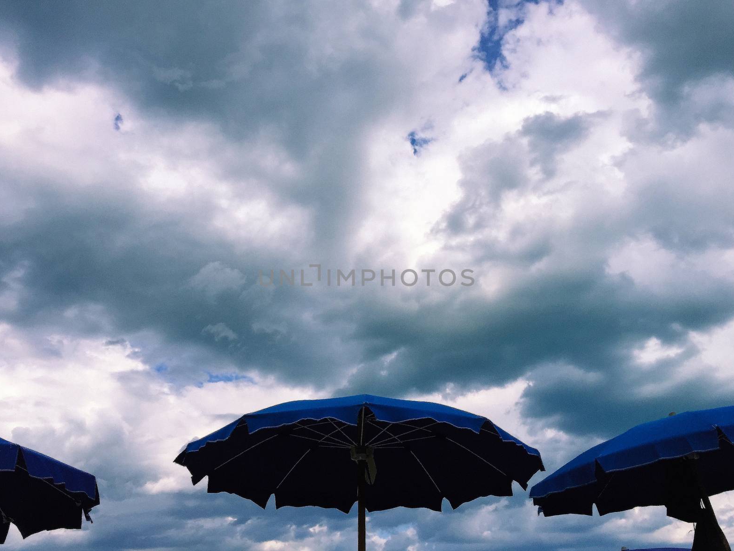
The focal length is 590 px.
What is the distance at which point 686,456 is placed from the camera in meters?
7.82

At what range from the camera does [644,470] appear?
32.2ft

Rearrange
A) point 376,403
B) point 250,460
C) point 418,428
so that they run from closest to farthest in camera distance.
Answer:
point 376,403, point 418,428, point 250,460

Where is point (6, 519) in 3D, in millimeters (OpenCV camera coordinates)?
(-5495, 3723, 8968)

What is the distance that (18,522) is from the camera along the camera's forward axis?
8898 millimetres

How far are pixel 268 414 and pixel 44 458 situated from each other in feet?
9.22

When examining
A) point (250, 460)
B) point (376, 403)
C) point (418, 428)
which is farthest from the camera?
point (250, 460)

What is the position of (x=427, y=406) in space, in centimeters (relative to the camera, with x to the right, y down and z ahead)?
(67, 146, 653)

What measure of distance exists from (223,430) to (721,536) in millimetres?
6373

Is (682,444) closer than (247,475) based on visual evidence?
Yes

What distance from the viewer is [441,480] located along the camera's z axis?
9.30m

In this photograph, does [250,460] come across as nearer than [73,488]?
No

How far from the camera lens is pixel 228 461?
873 centimetres

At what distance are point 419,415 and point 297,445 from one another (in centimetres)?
337

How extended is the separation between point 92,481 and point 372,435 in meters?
3.85

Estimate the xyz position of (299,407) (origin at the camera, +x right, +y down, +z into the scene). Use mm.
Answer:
(-734, 1438, 6421)

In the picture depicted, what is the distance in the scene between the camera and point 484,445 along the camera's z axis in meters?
8.13

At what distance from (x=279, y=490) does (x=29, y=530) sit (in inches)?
150

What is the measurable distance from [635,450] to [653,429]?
446mm

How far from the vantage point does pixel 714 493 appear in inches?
401

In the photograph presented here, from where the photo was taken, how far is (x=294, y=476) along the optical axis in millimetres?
9414

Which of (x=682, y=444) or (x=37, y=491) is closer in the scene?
(x=682, y=444)

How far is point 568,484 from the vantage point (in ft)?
26.3
